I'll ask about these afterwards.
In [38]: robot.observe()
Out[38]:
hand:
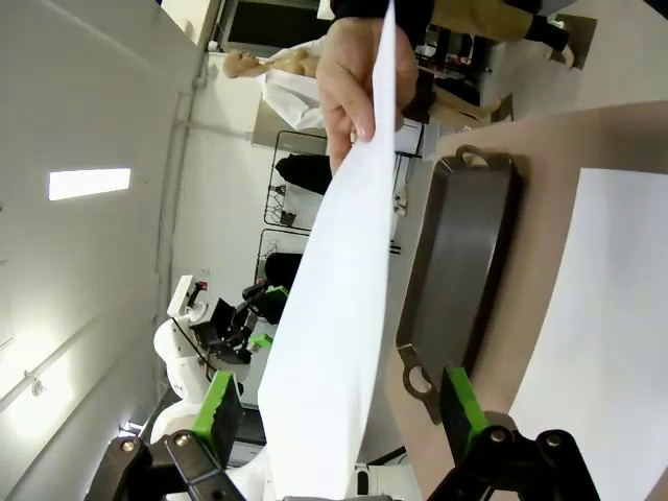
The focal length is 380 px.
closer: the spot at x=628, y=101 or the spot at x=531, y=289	The spot at x=531, y=289.
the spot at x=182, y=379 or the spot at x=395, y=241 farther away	The spot at x=395, y=241.
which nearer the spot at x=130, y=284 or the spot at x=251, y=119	The spot at x=130, y=284.
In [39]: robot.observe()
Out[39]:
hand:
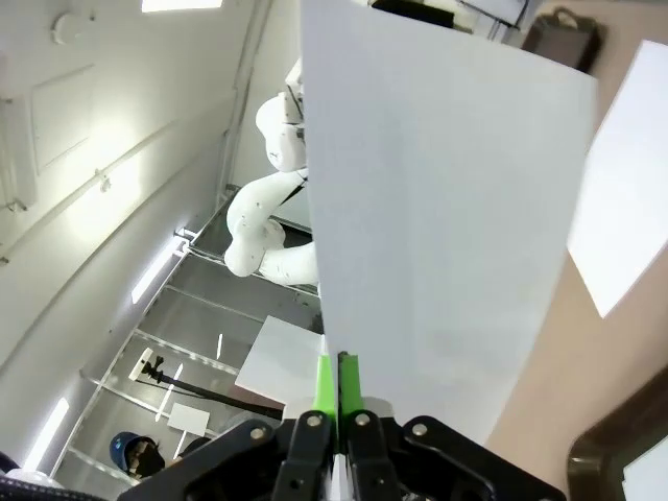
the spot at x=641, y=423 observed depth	22 cm.
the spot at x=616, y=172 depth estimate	35 cm.
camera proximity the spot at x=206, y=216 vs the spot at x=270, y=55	The spot at x=270, y=55.
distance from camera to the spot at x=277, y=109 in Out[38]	193 cm.
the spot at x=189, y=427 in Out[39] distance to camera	295 cm.
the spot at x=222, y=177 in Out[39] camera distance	503 cm.
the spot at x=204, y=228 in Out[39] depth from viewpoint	477 cm.
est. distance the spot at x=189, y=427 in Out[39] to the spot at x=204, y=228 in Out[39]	268 cm.
